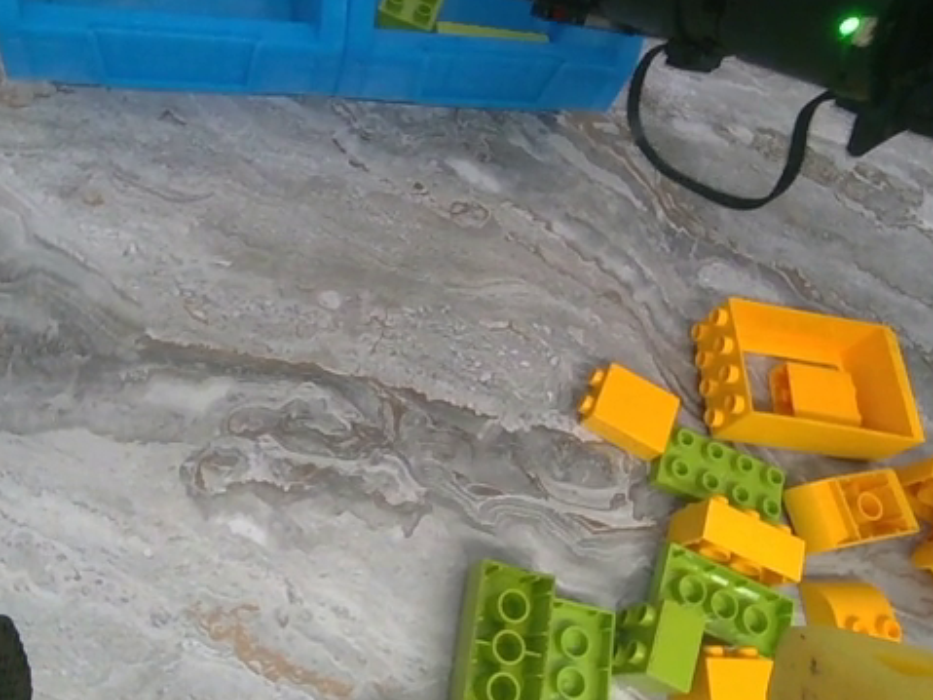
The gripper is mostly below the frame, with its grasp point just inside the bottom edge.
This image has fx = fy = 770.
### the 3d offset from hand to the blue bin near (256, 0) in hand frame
Move 7.5 cm to the left, 8.0 cm up and 40.2 cm forward.

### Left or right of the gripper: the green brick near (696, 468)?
My answer: right.

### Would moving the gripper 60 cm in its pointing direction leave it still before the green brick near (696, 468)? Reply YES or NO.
NO

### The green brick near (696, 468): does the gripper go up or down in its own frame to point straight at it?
For pointing at the green brick near (696, 468), the required vertical shift in the tool frame is down.

